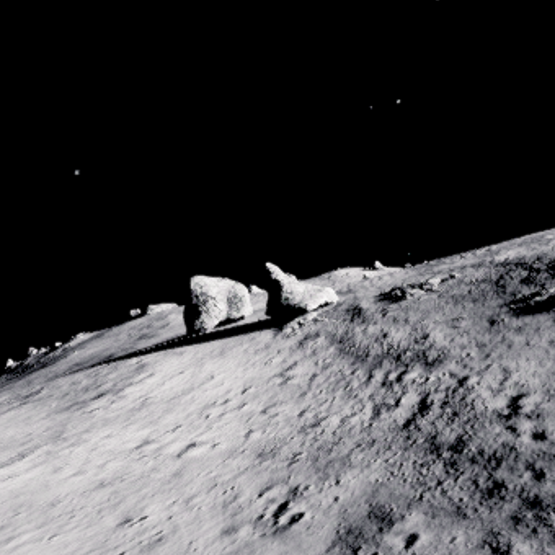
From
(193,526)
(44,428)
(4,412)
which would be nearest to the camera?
(193,526)

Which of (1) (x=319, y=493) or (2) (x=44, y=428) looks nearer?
(1) (x=319, y=493)

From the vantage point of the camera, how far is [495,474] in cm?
1438

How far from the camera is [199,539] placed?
15727mm

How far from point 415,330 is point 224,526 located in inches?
917

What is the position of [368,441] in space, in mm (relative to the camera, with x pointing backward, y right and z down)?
(-21150, 3737, 6630)

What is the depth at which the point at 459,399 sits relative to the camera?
2269 cm

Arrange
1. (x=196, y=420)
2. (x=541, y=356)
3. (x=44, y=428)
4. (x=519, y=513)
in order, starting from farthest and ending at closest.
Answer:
(x=44, y=428) → (x=196, y=420) → (x=541, y=356) → (x=519, y=513)

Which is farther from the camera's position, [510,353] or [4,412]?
[4,412]

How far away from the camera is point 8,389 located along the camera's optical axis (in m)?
75.8

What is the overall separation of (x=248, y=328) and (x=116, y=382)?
14.0 meters

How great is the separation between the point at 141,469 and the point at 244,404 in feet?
27.3

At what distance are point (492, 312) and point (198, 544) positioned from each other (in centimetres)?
2569

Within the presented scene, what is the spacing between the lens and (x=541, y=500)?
38.8 feet

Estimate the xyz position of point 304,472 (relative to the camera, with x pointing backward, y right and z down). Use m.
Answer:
(-19.49, 1.08, 7.15)

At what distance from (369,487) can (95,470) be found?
46.0 ft

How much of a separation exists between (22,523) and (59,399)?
2197 cm

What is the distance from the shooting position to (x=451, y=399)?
23063 millimetres

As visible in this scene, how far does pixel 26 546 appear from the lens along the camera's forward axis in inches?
709

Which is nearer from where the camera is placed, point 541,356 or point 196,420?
point 541,356

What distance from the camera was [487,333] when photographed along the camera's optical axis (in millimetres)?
30826

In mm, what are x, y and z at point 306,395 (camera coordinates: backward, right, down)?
(-30295, 1768, 6802)

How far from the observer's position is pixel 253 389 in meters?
33.8
